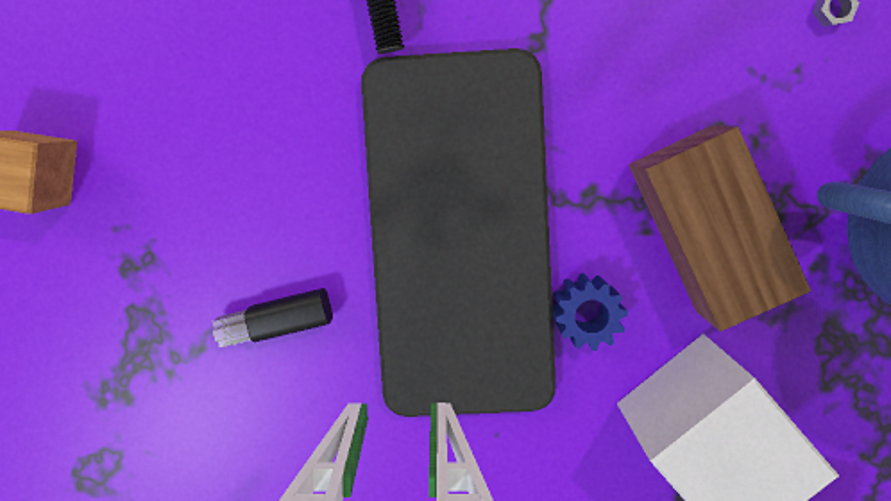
If the jaws kept going straight ahead, would they pass within 4.3cm of the plug? Return JSON.
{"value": false}
For alignment with the phone, would you move the gripper left or right? Return JSON.
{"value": "right"}
Q: in the gripper's own frame, how should the end effector translate to align with the cube seen at (18,170)? In centimeters, please. Return JSON. Count right and up as positive.
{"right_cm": -15.3, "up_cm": 5.0}
To grab the block seen at (720,226), do I steer left or right? Return JSON.
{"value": "right"}
Sideways, where's the gear compared to the fingertips? In centimeters, please. Return JSON. Count right as positive.
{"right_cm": 7.7}
